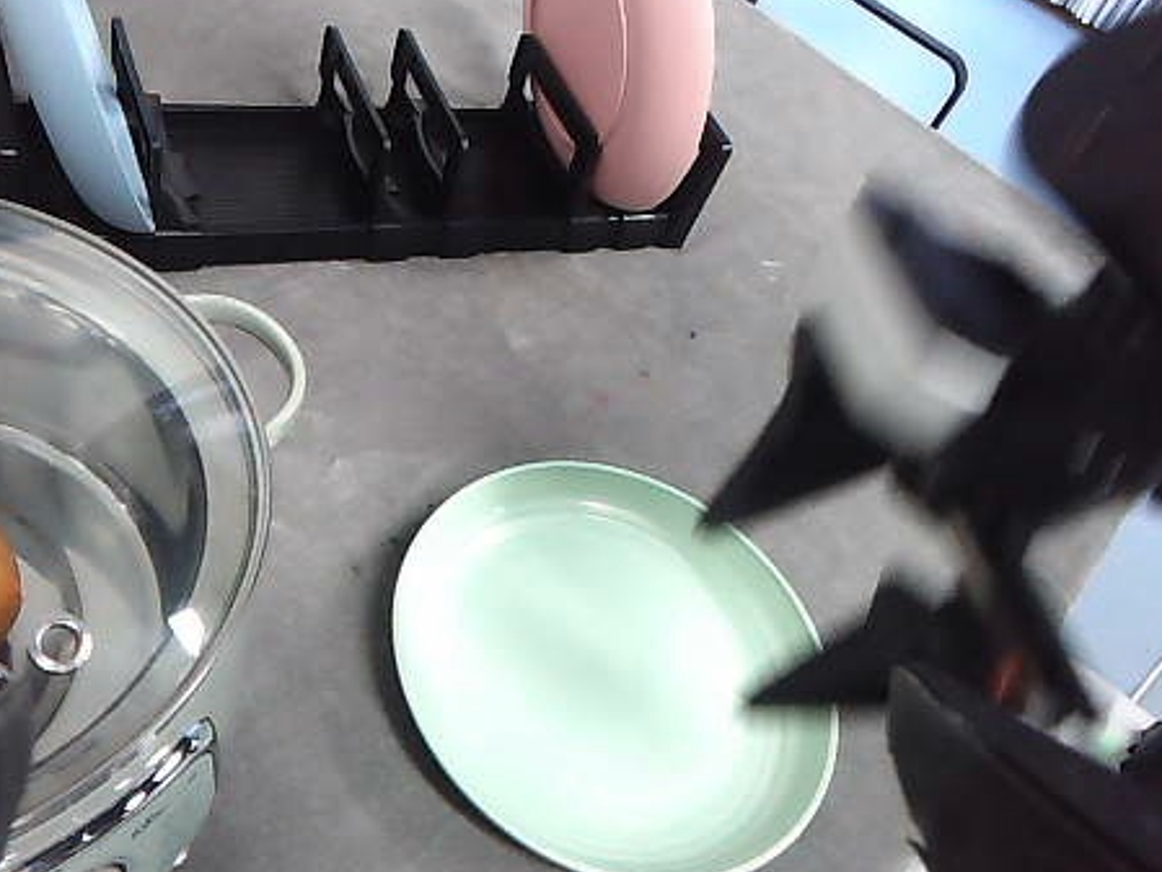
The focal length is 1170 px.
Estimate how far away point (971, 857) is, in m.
0.10
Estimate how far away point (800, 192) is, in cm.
83.4
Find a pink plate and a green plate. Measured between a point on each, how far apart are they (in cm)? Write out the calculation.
Pink plate: pixel (617, 1), depth: about 62.1 cm
Green plate: pixel (588, 640), depth: about 53.4 cm
Difference across the image: about 32.2 cm
Depth difference = 62.1 - 53.4 = 8.7 cm
Distance = sqrt(difference across the image^2 + depth difference^2) = sqrt(32.2^2 + 8.7^2) = 33.4 cm
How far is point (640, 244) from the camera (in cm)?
73.7
